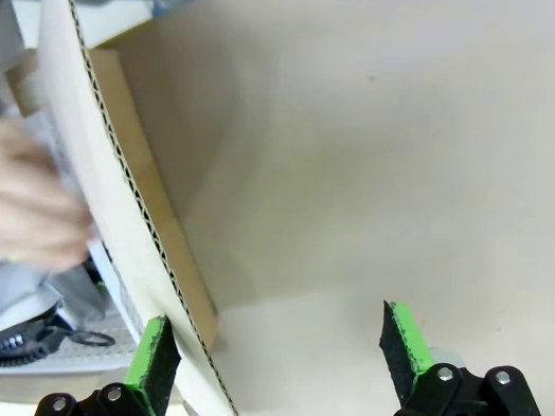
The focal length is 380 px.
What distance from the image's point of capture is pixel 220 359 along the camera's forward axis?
358mm

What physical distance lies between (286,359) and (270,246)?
0.119 meters

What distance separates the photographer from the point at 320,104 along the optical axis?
275mm

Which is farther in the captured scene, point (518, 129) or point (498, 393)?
point (518, 129)

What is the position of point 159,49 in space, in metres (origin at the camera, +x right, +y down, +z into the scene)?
(-0.091, -0.125, 0.274)

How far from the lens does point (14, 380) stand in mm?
319

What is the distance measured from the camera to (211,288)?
0.333 meters

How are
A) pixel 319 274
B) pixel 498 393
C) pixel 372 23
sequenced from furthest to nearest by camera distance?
pixel 319 274 > pixel 372 23 > pixel 498 393

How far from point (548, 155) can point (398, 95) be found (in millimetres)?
138

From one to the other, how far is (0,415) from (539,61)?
61.6 cm

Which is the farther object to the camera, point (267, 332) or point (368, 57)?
point (267, 332)

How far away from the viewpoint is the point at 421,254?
0.300 meters

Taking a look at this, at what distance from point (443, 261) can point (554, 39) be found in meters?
0.212

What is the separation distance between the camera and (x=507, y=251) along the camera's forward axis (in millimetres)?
289

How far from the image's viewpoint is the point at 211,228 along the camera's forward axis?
12.40 inches

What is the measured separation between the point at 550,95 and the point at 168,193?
0.325 meters

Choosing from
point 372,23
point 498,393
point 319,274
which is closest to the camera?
point 498,393

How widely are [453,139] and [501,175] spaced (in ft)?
0.169

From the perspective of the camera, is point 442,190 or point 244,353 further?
point 244,353

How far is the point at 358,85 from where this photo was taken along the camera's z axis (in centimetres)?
26.7

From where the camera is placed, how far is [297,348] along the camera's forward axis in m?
0.343

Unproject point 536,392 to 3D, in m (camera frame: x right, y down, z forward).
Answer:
(0.298, 0.203, 0.331)

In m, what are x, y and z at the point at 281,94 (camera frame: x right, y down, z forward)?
(0.003, -0.084, 0.276)
